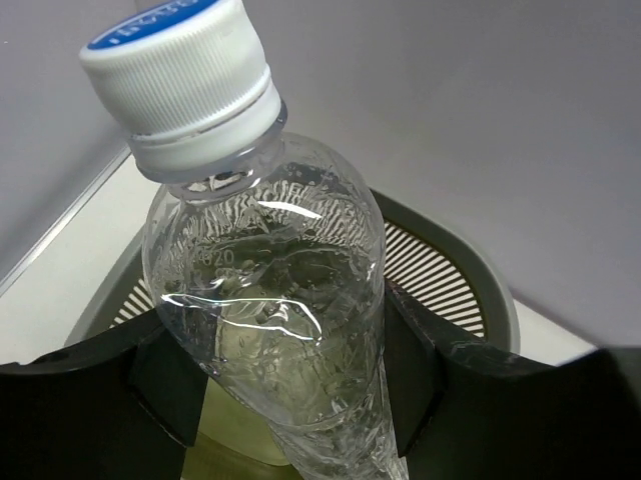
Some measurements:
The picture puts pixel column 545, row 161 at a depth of 40cm.
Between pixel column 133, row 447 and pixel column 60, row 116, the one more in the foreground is pixel column 133, row 447.
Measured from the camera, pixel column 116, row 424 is 7cm away.
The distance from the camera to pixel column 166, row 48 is 7cm.
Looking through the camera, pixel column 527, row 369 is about 6cm away.
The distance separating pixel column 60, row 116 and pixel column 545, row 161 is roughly 55cm.
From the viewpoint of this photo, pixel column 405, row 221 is 30cm away.
